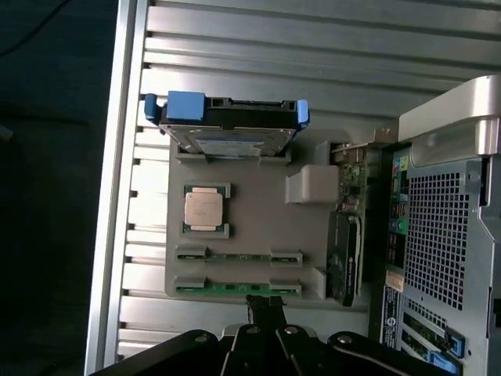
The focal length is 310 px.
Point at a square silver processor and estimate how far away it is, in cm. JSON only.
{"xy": [202, 205], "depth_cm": 35.3}
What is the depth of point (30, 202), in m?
1.221
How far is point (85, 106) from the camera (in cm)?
123.8
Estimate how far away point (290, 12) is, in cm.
38.7
